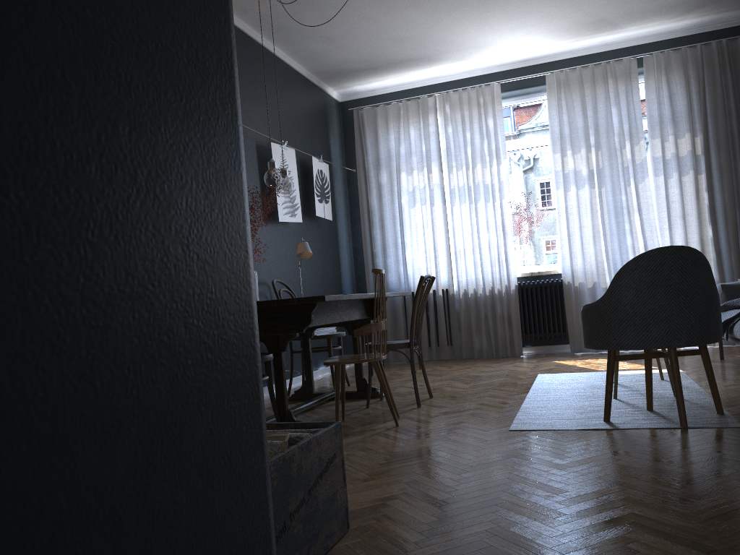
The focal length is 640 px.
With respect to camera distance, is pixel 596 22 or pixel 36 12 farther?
pixel 596 22

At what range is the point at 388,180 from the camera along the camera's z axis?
6855 millimetres

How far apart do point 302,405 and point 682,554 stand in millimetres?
2731

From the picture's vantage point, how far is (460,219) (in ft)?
21.7

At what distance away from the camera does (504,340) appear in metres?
6.48

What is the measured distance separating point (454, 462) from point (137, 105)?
199 cm

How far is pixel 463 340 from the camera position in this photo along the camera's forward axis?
6.57 m

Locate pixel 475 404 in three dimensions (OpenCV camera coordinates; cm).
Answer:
(64, 71, 389)

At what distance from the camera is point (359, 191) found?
695 centimetres

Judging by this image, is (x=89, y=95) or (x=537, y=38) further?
(x=537, y=38)

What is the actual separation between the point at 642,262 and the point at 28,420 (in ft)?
8.70

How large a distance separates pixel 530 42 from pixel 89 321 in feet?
19.8

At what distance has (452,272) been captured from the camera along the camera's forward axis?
6642 millimetres

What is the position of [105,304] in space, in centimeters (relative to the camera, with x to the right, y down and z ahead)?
(-38, 2, 92)

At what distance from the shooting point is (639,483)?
2.12 meters

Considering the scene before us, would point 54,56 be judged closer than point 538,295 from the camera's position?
Yes

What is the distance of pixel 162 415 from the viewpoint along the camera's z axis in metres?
1.02

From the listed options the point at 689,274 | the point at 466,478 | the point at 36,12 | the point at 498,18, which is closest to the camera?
the point at 36,12

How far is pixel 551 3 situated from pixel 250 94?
2.59m

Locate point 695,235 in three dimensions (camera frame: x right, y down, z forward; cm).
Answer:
(301, -49, 593)

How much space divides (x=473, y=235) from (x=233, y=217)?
5.44m

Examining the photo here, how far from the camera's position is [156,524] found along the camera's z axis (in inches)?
38.6

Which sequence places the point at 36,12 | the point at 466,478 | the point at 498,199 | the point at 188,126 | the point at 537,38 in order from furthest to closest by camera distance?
the point at 498,199 → the point at 537,38 → the point at 466,478 → the point at 188,126 → the point at 36,12
